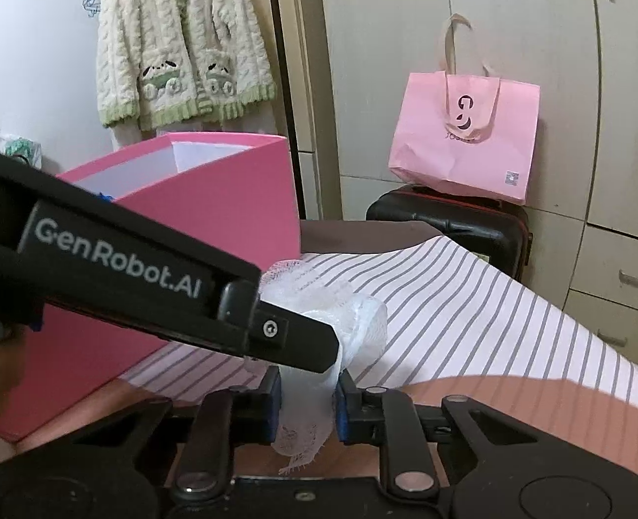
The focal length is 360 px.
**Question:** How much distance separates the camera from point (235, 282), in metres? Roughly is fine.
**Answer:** 0.07 metres

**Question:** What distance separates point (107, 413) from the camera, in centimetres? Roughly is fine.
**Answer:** 19 centimetres

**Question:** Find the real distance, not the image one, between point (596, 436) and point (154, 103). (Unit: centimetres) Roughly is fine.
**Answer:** 114 centimetres

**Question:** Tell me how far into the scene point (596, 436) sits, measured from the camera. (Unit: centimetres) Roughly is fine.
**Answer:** 14 centimetres

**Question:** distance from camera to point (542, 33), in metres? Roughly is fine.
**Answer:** 0.59 metres

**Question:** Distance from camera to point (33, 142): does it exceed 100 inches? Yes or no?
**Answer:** no

